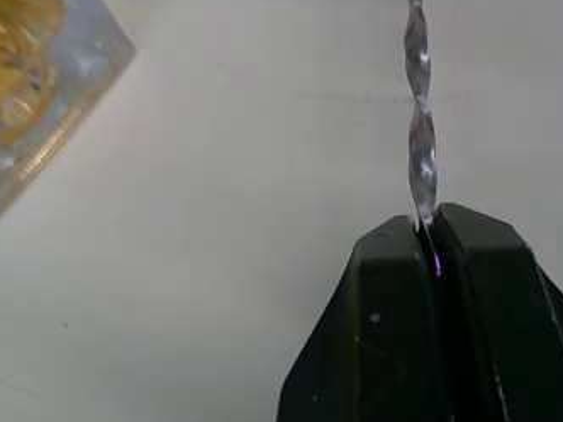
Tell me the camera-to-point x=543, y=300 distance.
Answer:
~67 millimetres
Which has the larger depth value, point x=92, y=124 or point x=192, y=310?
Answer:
point x=92, y=124
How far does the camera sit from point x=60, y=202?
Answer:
~150 millimetres
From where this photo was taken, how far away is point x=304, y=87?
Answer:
~148 millimetres
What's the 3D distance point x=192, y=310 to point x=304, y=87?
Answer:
~54 millimetres
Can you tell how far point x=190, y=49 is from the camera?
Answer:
~161 millimetres
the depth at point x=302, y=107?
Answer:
~145 millimetres
